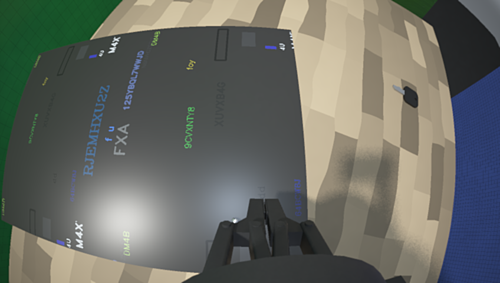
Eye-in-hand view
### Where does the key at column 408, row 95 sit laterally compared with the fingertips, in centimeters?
Right by 19.1 centimeters

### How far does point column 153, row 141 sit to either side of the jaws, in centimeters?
Left by 9.7 centimeters

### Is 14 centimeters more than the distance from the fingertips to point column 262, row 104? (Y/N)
Y

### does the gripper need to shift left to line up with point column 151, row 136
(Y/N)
Y

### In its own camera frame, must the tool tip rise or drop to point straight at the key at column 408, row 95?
Up

